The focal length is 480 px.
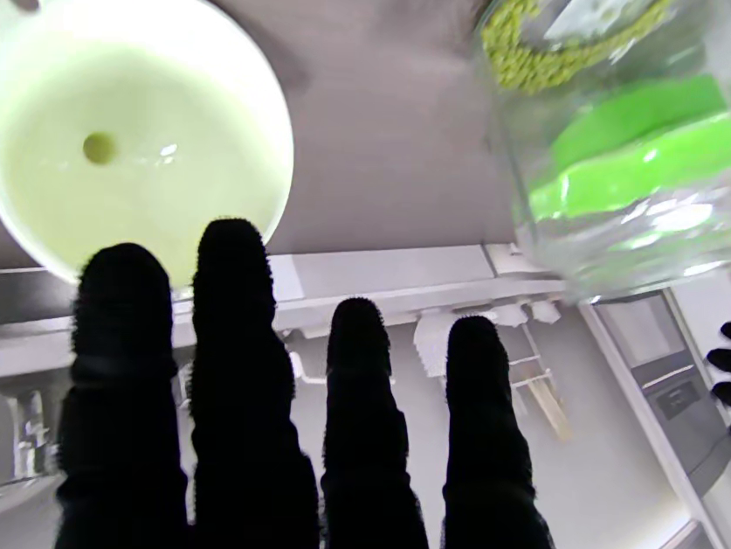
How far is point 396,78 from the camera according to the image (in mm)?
269

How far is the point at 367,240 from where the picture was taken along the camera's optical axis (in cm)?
58.3

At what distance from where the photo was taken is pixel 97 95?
0.198 meters

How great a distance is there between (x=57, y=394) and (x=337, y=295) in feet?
0.989

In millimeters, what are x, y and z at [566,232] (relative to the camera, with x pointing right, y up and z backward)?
(90, 19, -220)

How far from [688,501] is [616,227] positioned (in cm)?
72.7

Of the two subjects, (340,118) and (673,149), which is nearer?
(673,149)

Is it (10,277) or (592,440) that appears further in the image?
(592,440)

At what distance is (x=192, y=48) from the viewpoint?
0.192 m

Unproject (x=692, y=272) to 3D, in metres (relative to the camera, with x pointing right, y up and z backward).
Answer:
(0.144, 0.001, -0.219)

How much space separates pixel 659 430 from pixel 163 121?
84.3cm

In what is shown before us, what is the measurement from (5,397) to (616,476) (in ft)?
2.372

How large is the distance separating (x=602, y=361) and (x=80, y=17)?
2.662ft

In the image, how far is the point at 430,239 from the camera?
2.139ft

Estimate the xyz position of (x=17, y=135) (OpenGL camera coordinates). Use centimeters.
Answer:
(-12.1, 4.8, -15.7)

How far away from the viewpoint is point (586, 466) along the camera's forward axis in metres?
0.648

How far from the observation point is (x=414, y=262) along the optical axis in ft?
2.163

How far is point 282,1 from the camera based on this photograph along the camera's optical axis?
19.6cm

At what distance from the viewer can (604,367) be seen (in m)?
0.775

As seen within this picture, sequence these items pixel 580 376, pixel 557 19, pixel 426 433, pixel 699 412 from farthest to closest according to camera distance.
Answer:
pixel 699 412 > pixel 580 376 > pixel 426 433 > pixel 557 19

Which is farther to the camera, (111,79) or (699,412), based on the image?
(699,412)

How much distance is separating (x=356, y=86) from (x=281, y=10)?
0.074 m

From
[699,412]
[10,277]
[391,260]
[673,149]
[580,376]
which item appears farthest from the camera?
[699,412]
